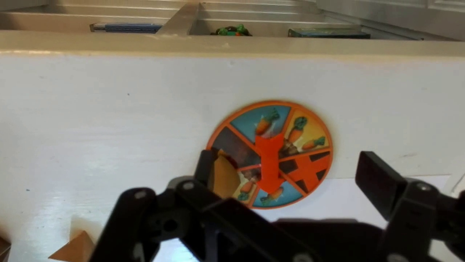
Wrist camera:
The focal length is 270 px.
Q: If a sheet slid horizontally across the camera's lens and covered the wooden block at 225,176 before the round carrot-picture disc, which side did it come in from, right or left?
A: left
Q: From the camera's viewpoint, on which side of the wooden block at 225,176 is the round carrot-picture disc located: right or left?
A: right
